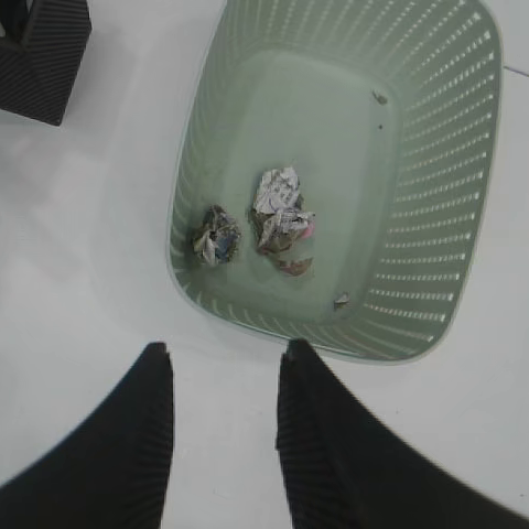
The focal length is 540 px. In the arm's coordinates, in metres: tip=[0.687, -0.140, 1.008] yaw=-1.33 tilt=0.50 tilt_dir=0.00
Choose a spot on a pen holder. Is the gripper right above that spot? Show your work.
Pen holder: pixel (24, 77)
Spot straight below the gripper: (172, 303)
Error right in the picture ≈ -0.078 m
Error up in the picture ≈ 0.118 m
Picture right, in the arm's axes = (cos(yaw), sin(yaw)) = (cos(-1.33), sin(-1.33)) = (0.238, -0.971)
Picture up, in the arm's axes = (-sin(yaw), cos(yaw)) = (0.971, 0.238)
Move = error right × picture right + error up × picture up = -0.078 × (0.238, -0.971) + 0.118 × (0.971, 0.238) = (0.096, 0.104) m
Goal = tip + move = (0.687, -0.140) + (0.096, 0.104) = (0.783, -0.036) m
Length of the move = √(0.096² + 0.104²) = 0.142 m
Lined up (within 0.02 m)? 0.142 ≥ 0.02, so no
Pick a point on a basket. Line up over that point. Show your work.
Basket: pixel (365, 94)
Spot straight below the gripper: (172, 303)
Error right in the picture ≈ 0.134 m
Error up in the picture ≈ 0.143 m
Picture right, in the arm's axes = (cos(yaw), sin(yaw)) = (cos(-1.33), sin(-1.33)) = (0.238, -0.971)
Picture up, in the arm's axes = (-sin(yaw), cos(yaw)) = (0.971, 0.238)
Move = error right × picture right + error up × picture up = 0.134 × (0.238, -0.971) + 0.143 × (0.971, 0.238) = (0.171, -0.096) m
Goal = tip + move = (0.687, -0.140) + (0.171, -0.096) = (0.858, -0.236) m
Length of the move = √(0.171² + (-0.096)²) = 0.196 m
Lined up before moving (within 0.02 m)? 0.196 ≥ 0.02, so no
